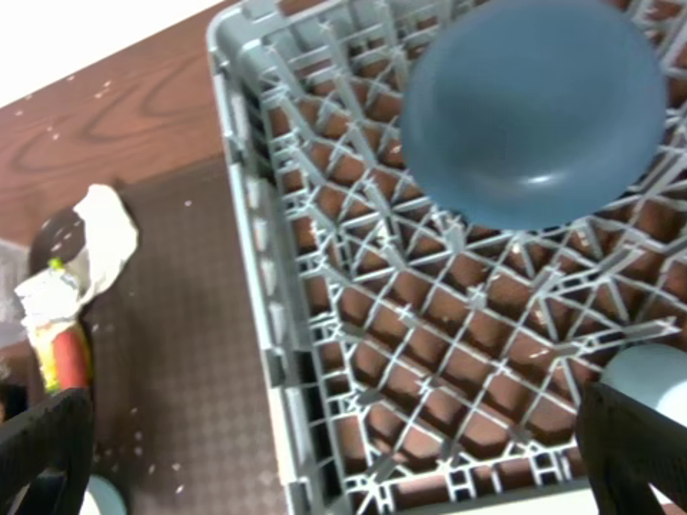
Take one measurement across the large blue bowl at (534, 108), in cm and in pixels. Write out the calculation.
Physical span ≈ 18.1 cm
Edge pixels: (402, 114), (663, 114)
Apparent span = 663 − 402 = 261 px
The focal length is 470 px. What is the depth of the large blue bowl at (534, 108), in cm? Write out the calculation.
Depth = focal length × physical span ÷ apparent span = 470 × 18.1 ÷ 261 = 32.6 cm
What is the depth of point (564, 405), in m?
0.360
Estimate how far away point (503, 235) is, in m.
0.405
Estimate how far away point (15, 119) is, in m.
0.634
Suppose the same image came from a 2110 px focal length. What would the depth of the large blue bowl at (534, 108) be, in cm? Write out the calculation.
Depth = focal length × physical span ÷ apparent span = 2110 × 18.1 ÷ 261 = 146.3 cm
